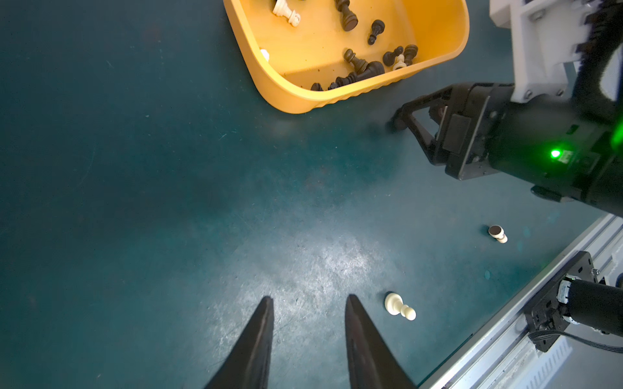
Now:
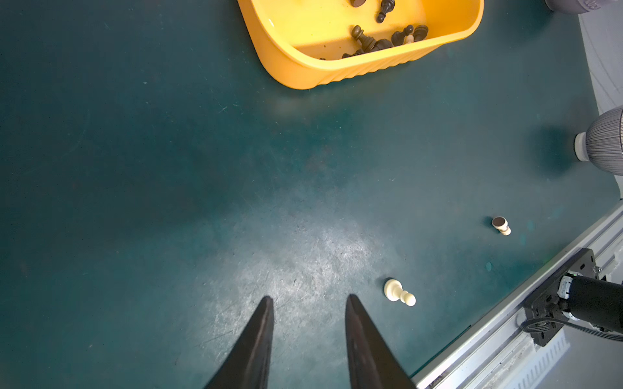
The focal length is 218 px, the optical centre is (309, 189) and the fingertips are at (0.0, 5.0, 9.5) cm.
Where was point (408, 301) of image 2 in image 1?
[408, 315]
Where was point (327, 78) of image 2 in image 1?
[321, 103]
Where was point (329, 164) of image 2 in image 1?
[327, 183]
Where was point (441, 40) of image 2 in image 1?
[429, 63]
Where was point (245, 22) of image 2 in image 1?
[242, 53]
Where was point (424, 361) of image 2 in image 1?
[427, 372]
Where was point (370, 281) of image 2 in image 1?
[370, 296]
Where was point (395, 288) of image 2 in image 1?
[396, 301]
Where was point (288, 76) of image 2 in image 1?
[283, 103]
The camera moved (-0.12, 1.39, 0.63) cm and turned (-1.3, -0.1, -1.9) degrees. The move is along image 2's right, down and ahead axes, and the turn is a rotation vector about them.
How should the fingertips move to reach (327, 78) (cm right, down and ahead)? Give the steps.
In image 1: (321, 103)
Lens distortion: small, but non-square pixels can throw off triangulation
Estimated depth ≈ 20.1 cm
Right of the camera ≈ 1.7 cm
Down from the camera ≈ -9.6 cm
From the fingertips = (right, down, depth) − fingertips = (1.7, -9.6, 20.1) − (0.0, 5.0, 9.5) = (1.7, -14.6, 10.6) cm
Between the fingers? no
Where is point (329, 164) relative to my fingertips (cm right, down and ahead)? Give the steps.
In image 1: (327, 183)
Lens distortion: small, but non-square pixels can throw off triangulation
Estimated depth ≈ 22.4 cm
Right of the camera ≈ 2.1 cm
Down from the camera ≈ -2.4 cm
From the fingertips = (right, down, depth) − fingertips = (2.1, -2.4, 22.4) − (0.0, 5.0, 9.5) = (2.1, -7.4, 12.9) cm
Between the fingers? no
